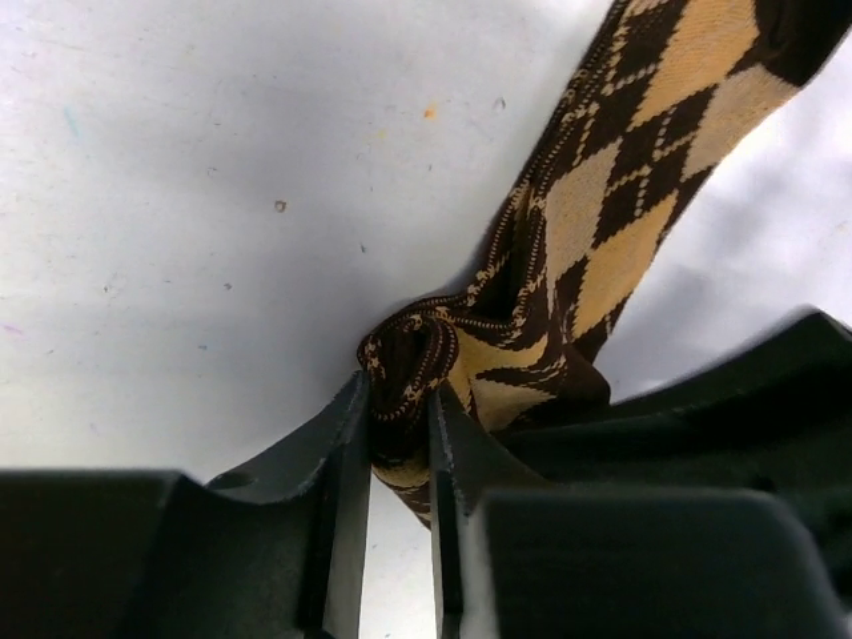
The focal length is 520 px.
the sock near (x=675, y=79) along-axis distance ahead of gripper	3 inches.
the sock near (x=675, y=79) L-R distance from jaws	Right: 3 inches.
